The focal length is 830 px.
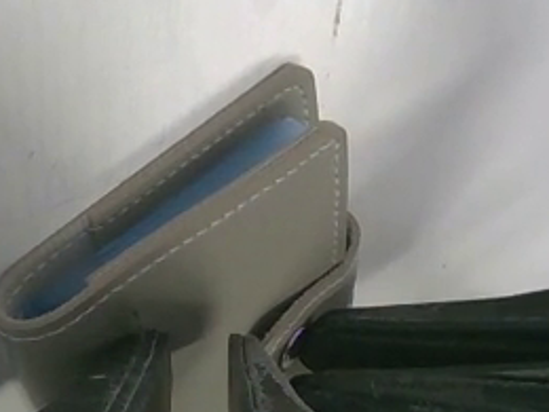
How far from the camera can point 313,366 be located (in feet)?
0.60

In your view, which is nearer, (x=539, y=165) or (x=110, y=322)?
(x=110, y=322)

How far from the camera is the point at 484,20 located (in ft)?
0.76

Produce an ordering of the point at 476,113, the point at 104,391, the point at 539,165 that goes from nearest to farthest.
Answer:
the point at 104,391, the point at 476,113, the point at 539,165

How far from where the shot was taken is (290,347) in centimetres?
17.9

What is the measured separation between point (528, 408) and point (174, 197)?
0.08 m

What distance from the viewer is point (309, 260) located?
173mm

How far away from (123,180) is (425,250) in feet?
0.48

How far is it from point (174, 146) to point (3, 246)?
3.8 centimetres

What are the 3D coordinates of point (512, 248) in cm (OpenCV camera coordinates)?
(9.6, 1.8, 34.4)

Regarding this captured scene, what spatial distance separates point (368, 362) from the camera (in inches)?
7.01

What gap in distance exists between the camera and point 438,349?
0.568 feet

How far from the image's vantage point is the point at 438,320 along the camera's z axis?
0.567 feet

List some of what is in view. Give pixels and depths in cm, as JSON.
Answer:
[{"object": "grey wallet", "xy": [188, 214], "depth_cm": 14.7}]

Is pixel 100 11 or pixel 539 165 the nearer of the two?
pixel 100 11

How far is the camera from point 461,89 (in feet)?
0.78

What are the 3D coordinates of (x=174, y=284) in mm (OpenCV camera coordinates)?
(-18, 14, 147)
